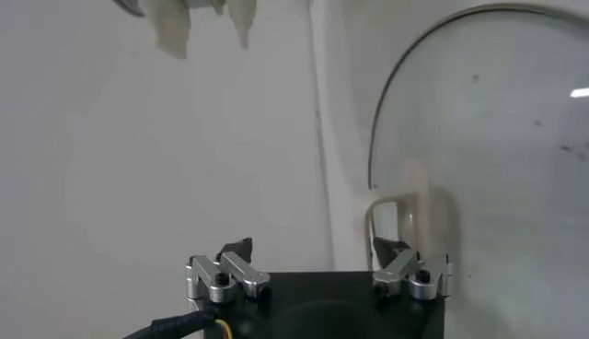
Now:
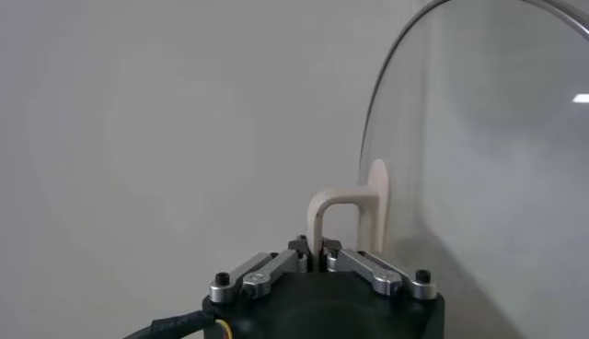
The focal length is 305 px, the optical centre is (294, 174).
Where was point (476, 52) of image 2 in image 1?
[348, 123]
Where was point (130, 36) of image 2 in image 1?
[8, 112]
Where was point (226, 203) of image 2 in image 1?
[131, 282]
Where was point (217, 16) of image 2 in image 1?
[109, 89]
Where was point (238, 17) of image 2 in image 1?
[132, 90]
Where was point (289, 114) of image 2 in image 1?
[193, 182]
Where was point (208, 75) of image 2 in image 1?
[102, 149]
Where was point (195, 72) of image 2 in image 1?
[87, 146]
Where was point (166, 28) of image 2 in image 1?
[51, 102]
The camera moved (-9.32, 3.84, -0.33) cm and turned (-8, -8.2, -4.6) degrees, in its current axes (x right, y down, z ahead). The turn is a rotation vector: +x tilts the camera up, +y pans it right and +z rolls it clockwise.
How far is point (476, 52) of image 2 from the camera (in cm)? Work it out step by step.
Match in image 1: (348, 123)
Lens distortion: small
Corrected for the turn = (348, 123) rotated by (8, 8.2, 4.6) degrees = (403, 82)
Shift in x = 403 - 476 = -73 px
Pixels from centre = 403 - 294 = 109 px
Depth = (focal length · move right - pixels from centre · move ahead) / shift = (305 · (-9.32) - 109 · (-0.33)) / (-73) = (-2842.6 - (-35.97)) / (-73) = -2806.63 / (-73) = 38.4 cm
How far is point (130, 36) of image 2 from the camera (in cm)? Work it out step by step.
Match in image 1: (8, 112)
Lens distortion: small
Corrected for the turn = (8, 112) rotated by (8, 8.2, 4.6) degrees = (78, 56)
Shift in x = 78 - 130 = -52 px
Pixels from centre = 78 - 294 = -216 px
Depth = (focal length · move right - pixels from centre · move ahead) / shift = (305 · (-9.32) - (-216) · (-0.33)) / (-52) = (-2842.6 - 71.28) / (-52) = -2913.88 / (-52) = 56.0 cm
